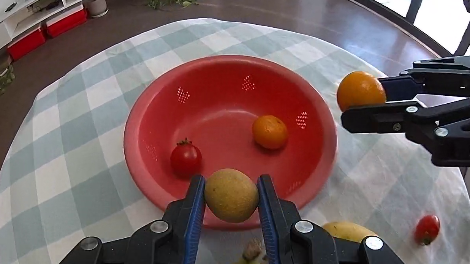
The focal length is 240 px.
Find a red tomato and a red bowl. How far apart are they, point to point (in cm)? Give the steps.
Red tomato: pixel (185, 157), depth: about 22.1 cm
Red bowl: pixel (209, 101), depth: about 28.1 cm
Difference across the image: about 6.2 cm
Depth difference = 28.1 - 22.1 = 6.0 cm
Total distance = sqrt(difference across the image^2 + depth difference^2) = sqrt(6.2^2 + 6.0^2) = 8.6 cm
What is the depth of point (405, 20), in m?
1.49
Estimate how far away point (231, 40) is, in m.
0.39
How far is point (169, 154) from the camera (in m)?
0.24
